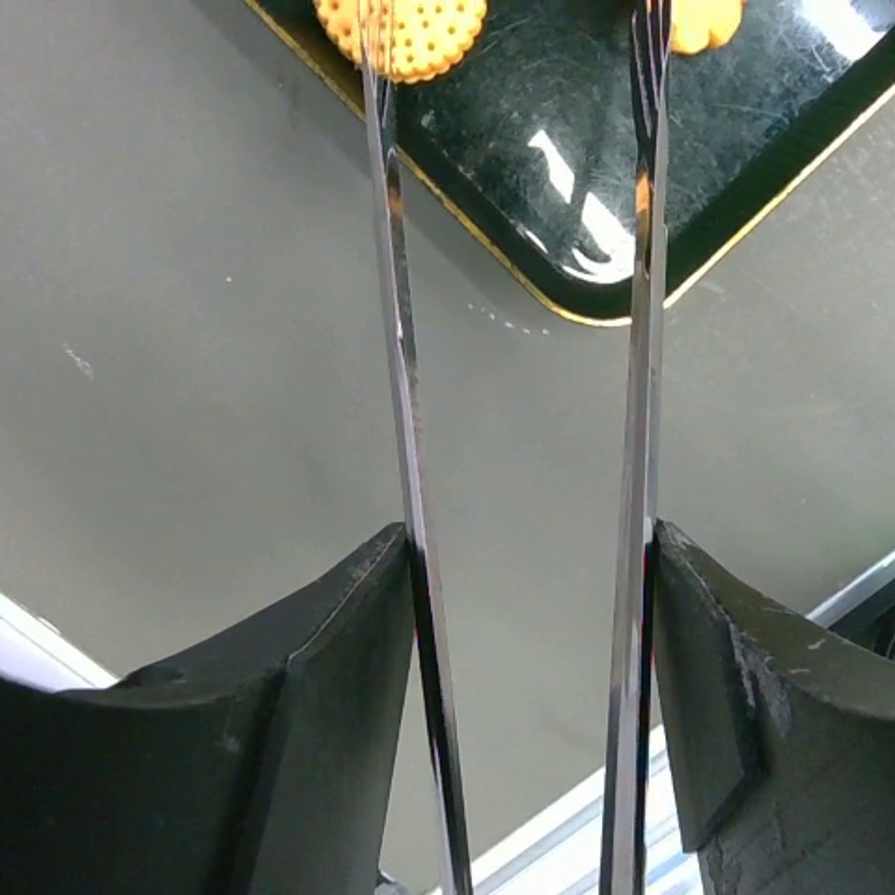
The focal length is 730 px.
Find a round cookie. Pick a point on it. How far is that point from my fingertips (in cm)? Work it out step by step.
Where the fingertips would meet: at (530, 542), depth ≈ 14.9 cm
Round cookie: at (424, 27), depth ≈ 20.1 cm
Ahead = object depth - fingertip depth = 20.1 - 14.9 = 5.2 cm
Right of the fingertips ≈ -2.9 cm
Down from the fingertips ≈ -13.7 cm
Distance = √(ahead² + right² + down²) = √(5.2² + (-2.9)² + (-13.7)²) = 14.9 cm
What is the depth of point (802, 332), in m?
0.248
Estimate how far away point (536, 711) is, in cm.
29.5
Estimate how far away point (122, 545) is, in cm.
26.4
